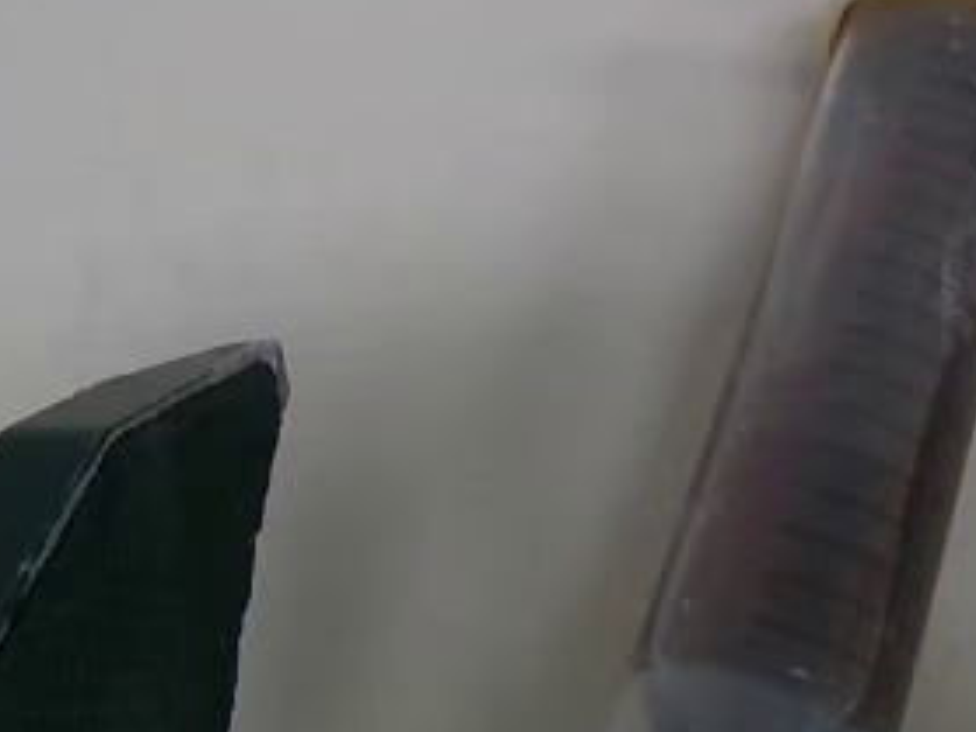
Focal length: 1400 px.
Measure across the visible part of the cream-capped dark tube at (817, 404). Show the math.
Actual span ≈ 2.5 cm
Endpoints: (731, 381), (968, 445)
Span in the image = √((968 − 731)² + (445 − 381)²) = 245 px
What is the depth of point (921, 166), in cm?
15.6
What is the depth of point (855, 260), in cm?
15.1
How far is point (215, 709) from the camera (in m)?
0.086
